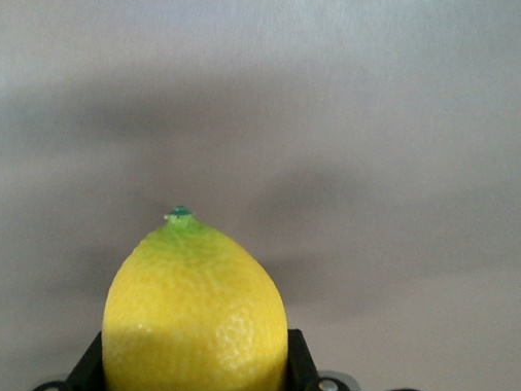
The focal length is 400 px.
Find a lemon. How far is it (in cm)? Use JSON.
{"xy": [194, 335], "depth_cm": 11.2}
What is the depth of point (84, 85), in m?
0.177
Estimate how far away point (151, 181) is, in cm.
19.2
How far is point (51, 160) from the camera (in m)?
0.191
